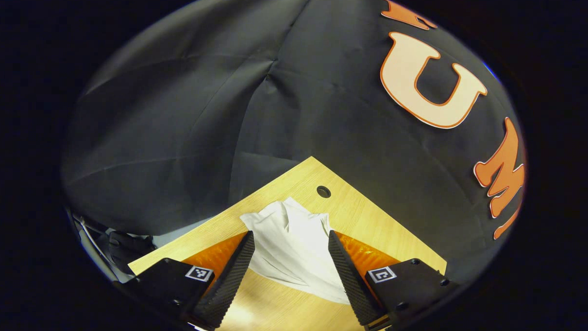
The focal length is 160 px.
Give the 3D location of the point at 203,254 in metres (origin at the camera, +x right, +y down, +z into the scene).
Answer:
(-0.068, 0.075, 0.083)

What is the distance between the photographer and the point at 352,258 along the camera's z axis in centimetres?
8.8

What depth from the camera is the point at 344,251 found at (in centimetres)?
10.0

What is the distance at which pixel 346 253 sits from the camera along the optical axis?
0.316 feet

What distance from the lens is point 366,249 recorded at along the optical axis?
3.89 inches

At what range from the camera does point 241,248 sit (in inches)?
4.02

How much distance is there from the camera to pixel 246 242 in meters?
0.115

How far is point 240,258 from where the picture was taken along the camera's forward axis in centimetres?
9.3

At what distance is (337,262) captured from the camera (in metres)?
0.103

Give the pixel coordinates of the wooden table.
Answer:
(360, 212)
